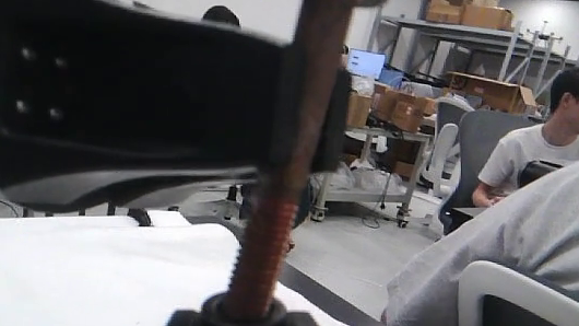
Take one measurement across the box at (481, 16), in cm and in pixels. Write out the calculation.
Physical size: about 49.7 cm
Edge pixels: (463, 14), (512, 20)
Apparent size = sqrt((512 - 463)^2 + (20 - 14)^2) = 49 px
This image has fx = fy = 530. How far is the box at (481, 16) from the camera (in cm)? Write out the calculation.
Distance = focal length * physical size / apparent size = 530 * 49.7 / 49 = 537.6 cm
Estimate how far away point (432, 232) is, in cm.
421.1
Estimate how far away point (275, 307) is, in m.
0.11
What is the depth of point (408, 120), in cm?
392.7
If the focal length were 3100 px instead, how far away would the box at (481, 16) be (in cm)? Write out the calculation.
Distance = focal length * physical size / apparent size = 3100 * 49.7 / 49 = 3144.3 cm
